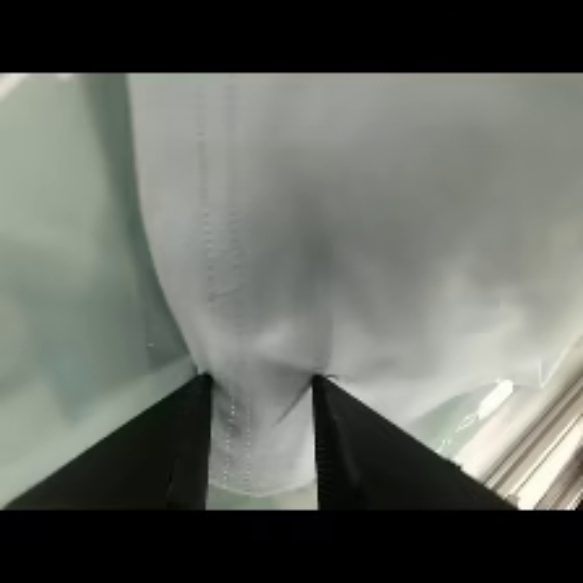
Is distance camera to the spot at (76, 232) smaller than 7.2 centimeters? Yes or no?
no
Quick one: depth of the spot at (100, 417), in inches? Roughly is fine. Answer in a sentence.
The range from the camera to the spot at (100, 417) is 6 inches.
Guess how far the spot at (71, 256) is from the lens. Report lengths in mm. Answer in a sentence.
Relative to the camera, the spot at (71, 256) sits at a depth of 135 millimeters.
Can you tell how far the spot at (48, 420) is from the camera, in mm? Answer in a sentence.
The depth of the spot at (48, 420) is 147 millimeters.
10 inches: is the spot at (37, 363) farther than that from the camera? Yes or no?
no
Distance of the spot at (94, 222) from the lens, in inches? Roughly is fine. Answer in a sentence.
In camera coordinates, the spot at (94, 222) has a depth of 5 inches.
